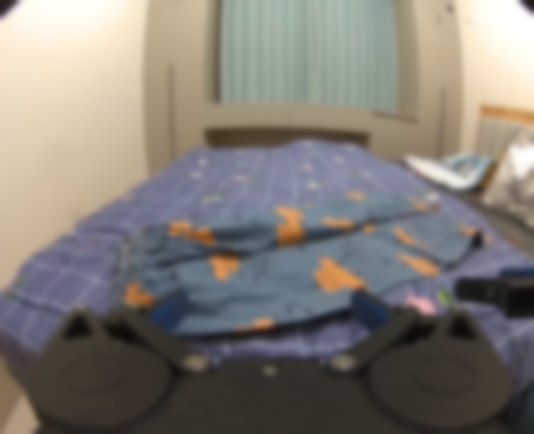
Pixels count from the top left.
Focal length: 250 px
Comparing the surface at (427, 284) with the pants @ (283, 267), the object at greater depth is the pants @ (283, 267).
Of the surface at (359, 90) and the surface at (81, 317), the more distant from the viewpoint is the surface at (359, 90).
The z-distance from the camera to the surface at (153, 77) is 1.7 m.
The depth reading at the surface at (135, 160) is 1.8 m.
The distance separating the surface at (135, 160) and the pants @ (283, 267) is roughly 2.0 m.
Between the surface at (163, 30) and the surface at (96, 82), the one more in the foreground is the surface at (96, 82).
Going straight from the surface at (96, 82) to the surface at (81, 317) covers 1.8 m.
